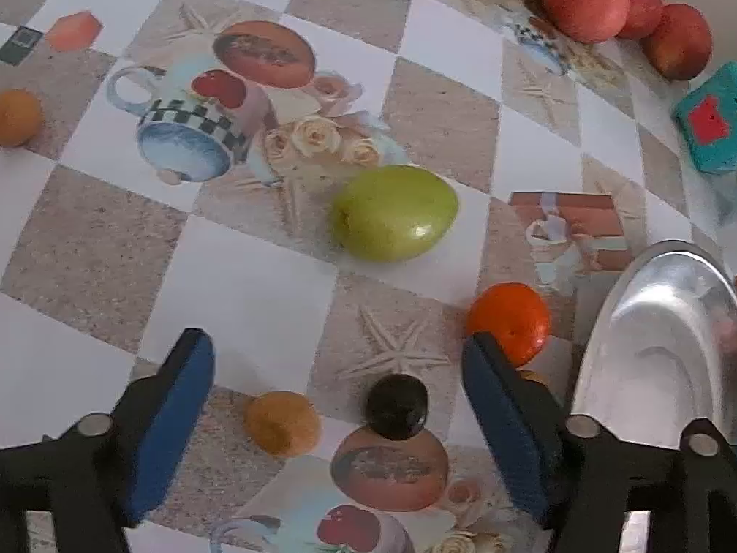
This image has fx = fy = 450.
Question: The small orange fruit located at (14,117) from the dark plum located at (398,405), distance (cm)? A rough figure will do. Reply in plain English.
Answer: The small orange fruit located at (14,117) and the dark plum located at (398,405) are 19 centimetres apart.

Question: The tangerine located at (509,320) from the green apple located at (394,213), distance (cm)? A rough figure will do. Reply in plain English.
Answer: The tangerine located at (509,320) and the green apple located at (394,213) are 7 centimetres apart.

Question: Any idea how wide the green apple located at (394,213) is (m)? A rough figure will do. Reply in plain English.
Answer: The true width of the green apple located at (394,213) is 0.05 metres.

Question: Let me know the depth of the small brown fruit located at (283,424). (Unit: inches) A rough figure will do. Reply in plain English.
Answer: Along the camera's viewing axis, the small brown fruit located at (283,424) is 6 inches out.

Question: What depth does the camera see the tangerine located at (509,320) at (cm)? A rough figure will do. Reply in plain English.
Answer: From the viewpoint of this photo, the tangerine located at (509,320) is 17 centimetres away.

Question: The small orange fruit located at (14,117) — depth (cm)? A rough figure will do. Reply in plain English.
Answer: Seen from the camera, the small orange fruit located at (14,117) lies at a depth of 15 centimetres.

